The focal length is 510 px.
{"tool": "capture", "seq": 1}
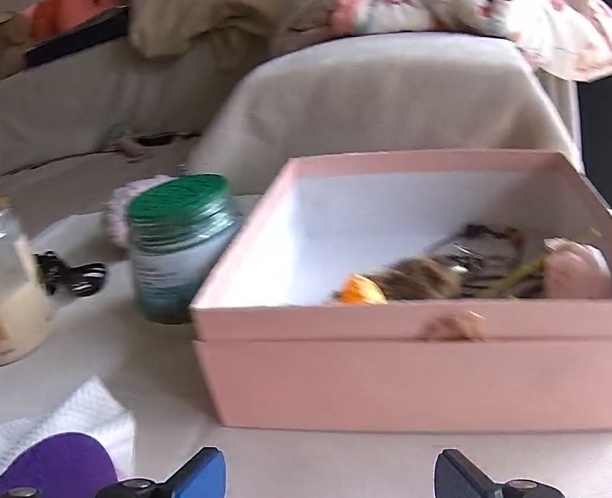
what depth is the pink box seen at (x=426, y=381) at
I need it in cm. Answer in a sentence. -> The depth is 20.1 centimetres.
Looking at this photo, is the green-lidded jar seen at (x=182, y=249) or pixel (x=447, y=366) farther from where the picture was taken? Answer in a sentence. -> It's the green-lidded jar seen at (x=182, y=249).
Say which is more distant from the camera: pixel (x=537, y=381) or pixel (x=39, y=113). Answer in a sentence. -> That would be pixel (x=39, y=113).
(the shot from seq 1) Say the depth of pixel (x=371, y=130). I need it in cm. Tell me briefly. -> 41.7 centimetres.
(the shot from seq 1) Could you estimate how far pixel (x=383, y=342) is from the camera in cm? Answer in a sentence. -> The depth is 19.7 centimetres.
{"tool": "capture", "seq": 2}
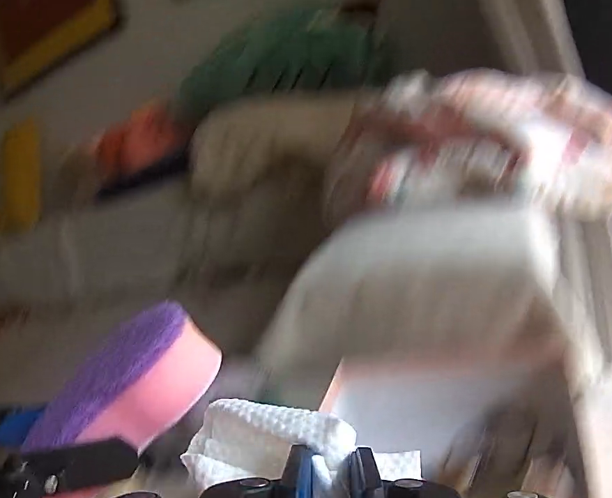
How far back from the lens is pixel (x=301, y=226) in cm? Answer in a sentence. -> It's 115.2 centimetres away.
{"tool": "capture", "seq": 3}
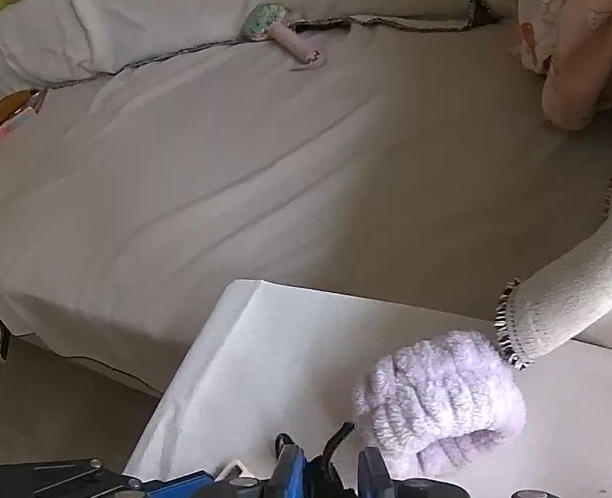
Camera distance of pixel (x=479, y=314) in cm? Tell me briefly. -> Maybe 38.1 centimetres.
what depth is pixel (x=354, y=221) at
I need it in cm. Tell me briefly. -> 48.9 centimetres, roughly.
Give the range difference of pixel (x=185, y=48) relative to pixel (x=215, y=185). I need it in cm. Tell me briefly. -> 39.1 centimetres farther.
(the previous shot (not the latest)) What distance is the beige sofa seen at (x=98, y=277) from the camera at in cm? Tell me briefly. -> Around 145.7 centimetres.
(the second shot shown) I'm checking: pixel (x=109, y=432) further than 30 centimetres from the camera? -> No
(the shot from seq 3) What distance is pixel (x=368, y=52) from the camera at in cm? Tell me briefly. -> Looks like 70.4 centimetres.
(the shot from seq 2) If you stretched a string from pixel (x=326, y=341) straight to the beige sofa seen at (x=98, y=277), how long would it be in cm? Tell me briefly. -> roughly 113.1 centimetres
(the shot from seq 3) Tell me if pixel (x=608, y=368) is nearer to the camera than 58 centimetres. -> Yes
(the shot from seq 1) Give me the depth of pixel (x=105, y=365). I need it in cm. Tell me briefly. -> About 29.9 centimetres.
